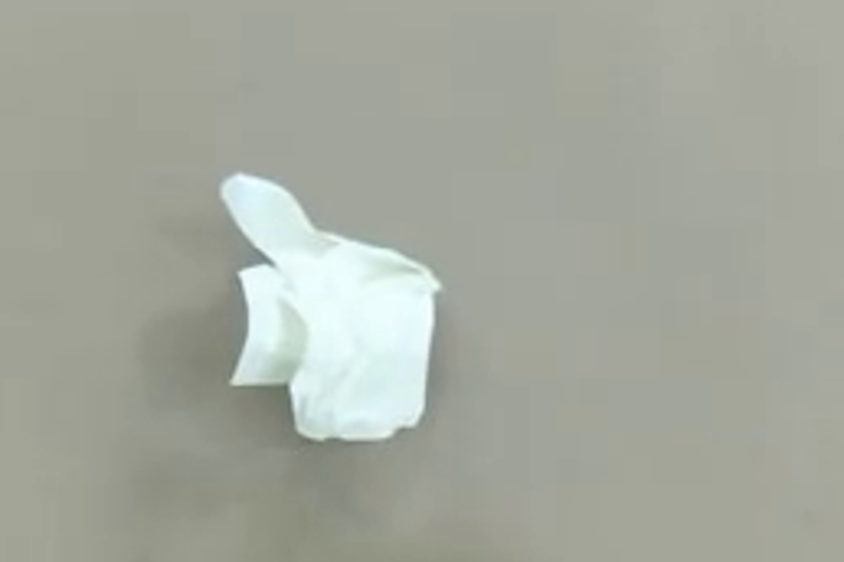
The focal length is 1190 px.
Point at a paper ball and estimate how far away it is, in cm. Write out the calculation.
Position in the image: (332, 331)
Opposite edges: (243, 308), (436, 308)
Span in the image = 436 − 243 = 193 px
Real span ≈ 5.1 cm
Distance from the camera = focal length × real span ÷ span in the image = 1190 × 5.1 ÷ 193 = 31.4 cm
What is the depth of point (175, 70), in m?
0.33
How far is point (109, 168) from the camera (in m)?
0.33
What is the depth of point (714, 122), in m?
0.33
